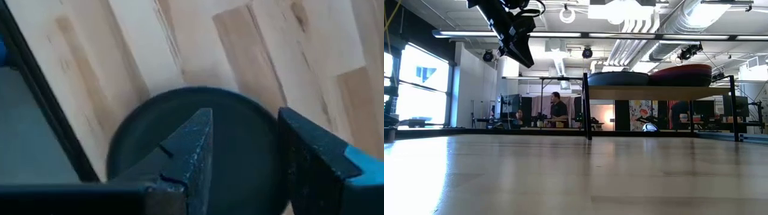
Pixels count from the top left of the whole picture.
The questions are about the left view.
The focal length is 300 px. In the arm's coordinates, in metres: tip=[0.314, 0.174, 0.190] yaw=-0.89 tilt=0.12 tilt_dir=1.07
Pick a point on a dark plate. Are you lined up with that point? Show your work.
Dark plate: at (241, 147)
Spot straight below the gripper: (238, 39)
Offset right in the picture ≈ 0.005 m
Offset up in the picture ≈ -0.112 m
Picture right, in the arm's axes = (cos(yaw), sin(yaw)) = (cos(-0.89), sin(-0.89)) = (0.629, -0.777)
Picture up, in the arm's axes = (-sin(yaw), cos(yaw)) = (0.777, 0.629)
Move = offset right × picture right + offset up × picture up = 0.005 × (0.629, -0.777) + (-0.112) × (0.777, 0.629) = (-0.084, -0.074) m
Target = tip + move = (0.314, 0.174) + (-0.084, -0.074) = (0.230, 0.100) m
Length of the move = √((-0.084)² + (-0.074)²) = 0.112 m
Lined up (within 0.02 m)? 0.112 ≥ 0.02, so no
